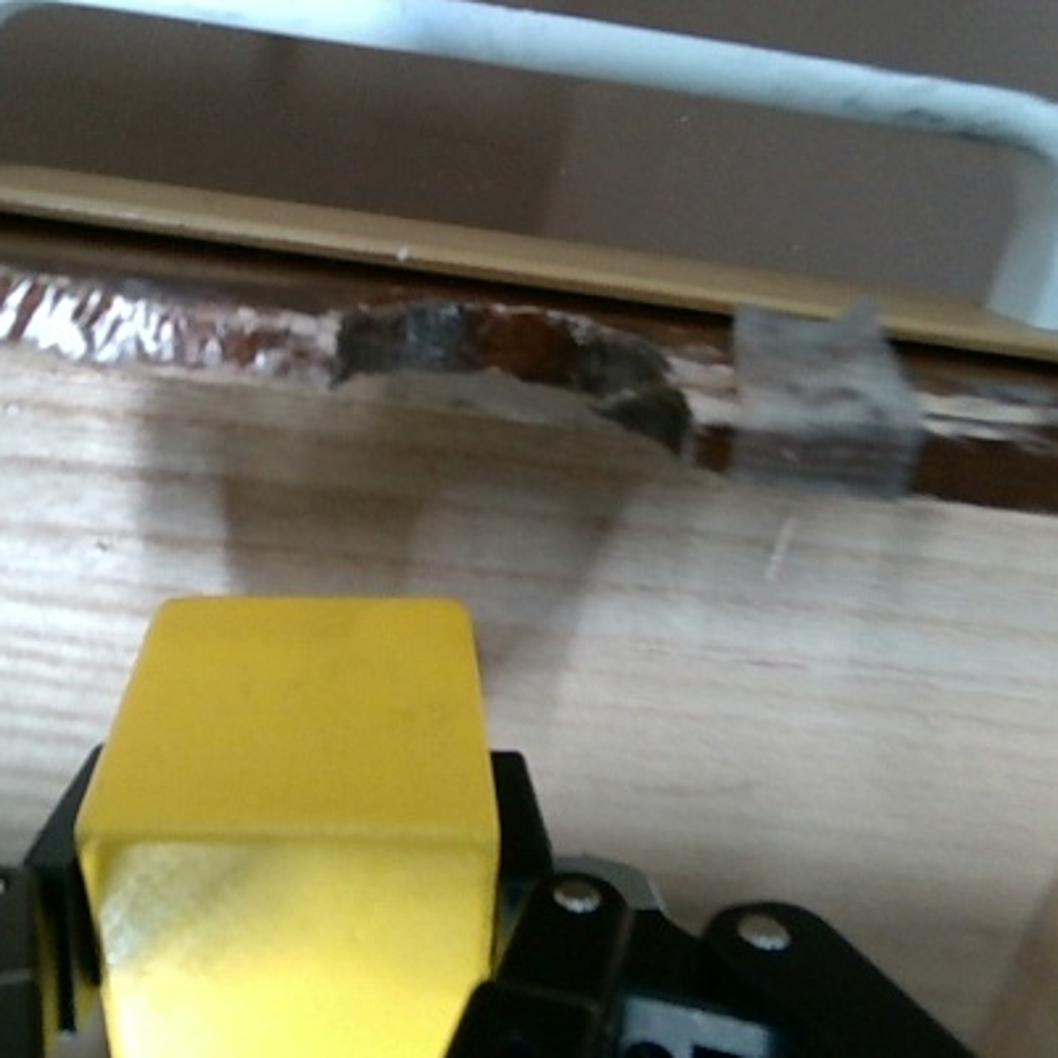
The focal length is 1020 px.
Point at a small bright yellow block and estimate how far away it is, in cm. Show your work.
Location: (288, 824)
Edge pixels: (77, 831), (497, 831)
Apparent size = 497 - 77 = 420 px
Real size ≈ 4.8 cm
Depth = focal length * real size / apparent size = 1020 * 4.8 / 420 = 11.7 cm
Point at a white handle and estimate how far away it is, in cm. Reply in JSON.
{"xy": [1051, 270], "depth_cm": 14.3}
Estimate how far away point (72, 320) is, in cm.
10.9
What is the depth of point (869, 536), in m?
0.195
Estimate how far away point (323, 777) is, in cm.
12.2
